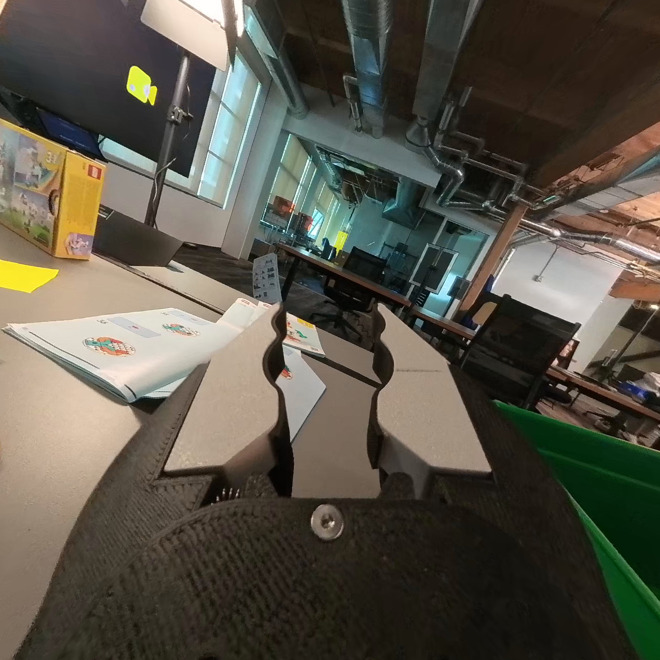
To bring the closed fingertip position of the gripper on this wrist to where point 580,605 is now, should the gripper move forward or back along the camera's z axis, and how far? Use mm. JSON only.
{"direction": "back", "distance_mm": 110}

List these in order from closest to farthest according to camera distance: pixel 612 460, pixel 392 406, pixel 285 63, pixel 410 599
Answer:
pixel 410 599, pixel 392 406, pixel 612 460, pixel 285 63

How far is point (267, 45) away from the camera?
10.578 feet

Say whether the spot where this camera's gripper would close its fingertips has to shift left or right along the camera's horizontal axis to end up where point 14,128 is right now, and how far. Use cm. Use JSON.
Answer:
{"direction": "left", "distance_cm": 43.6}

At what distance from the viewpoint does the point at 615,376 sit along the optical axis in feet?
15.379

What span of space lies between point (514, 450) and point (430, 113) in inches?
179.36

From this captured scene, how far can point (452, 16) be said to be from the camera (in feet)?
7.169

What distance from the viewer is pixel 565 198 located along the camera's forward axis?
379.7 cm

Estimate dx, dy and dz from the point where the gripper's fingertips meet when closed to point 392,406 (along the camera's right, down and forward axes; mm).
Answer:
(18, 35, -75)

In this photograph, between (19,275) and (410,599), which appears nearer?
(410,599)

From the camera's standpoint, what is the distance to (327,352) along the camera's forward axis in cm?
47.0

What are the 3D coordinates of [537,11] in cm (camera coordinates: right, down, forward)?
(183.3, -281.9, 245.1)

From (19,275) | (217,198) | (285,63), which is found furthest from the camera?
(217,198)

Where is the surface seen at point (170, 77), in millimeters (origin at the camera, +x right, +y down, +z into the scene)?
(-969, -1532, 1680)

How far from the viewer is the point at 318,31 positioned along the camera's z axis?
3389 millimetres

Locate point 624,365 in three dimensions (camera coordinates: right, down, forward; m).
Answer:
(5.162, 0.618, 4.860)

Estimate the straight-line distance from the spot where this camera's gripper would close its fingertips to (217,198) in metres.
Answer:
5.551

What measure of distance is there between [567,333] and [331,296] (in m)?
1.985

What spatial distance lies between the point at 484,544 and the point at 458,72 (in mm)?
4316

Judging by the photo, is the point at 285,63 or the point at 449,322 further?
the point at 285,63

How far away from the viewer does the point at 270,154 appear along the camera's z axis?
4.911m

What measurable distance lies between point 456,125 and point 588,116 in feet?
4.876

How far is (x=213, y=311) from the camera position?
43.5cm

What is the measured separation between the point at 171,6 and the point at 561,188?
194.42 inches

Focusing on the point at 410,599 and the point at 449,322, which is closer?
the point at 410,599

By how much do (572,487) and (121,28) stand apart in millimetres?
2347

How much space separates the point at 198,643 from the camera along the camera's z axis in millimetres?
38
